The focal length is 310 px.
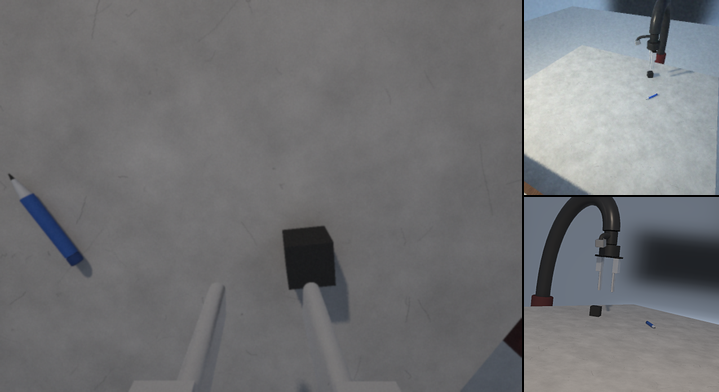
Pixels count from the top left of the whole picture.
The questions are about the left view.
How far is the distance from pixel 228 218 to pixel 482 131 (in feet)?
0.667

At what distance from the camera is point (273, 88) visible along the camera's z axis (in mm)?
224

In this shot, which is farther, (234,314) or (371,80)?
(234,314)

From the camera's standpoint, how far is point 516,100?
0.734 ft

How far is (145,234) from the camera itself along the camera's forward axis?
252 millimetres

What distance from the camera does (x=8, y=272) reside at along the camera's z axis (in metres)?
0.262

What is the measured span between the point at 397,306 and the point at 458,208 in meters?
0.095

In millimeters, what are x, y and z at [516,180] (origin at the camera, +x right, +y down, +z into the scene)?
(197, -12, 238)

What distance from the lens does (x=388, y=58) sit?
0.716 feet

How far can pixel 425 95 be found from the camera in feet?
0.734

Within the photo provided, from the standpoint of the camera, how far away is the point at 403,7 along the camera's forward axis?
210 millimetres

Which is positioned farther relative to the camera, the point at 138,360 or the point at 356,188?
the point at 138,360

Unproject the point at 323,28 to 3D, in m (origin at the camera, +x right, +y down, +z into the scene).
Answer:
(0.043, -0.116, 0.214)

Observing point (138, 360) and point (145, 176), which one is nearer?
point (145, 176)

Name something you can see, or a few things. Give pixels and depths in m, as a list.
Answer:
- block (309,257): 0.218 m
- pen (47,223): 0.241 m

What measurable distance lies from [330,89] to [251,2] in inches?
3.17

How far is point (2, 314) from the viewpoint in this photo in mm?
272

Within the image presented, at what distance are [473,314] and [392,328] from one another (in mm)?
70
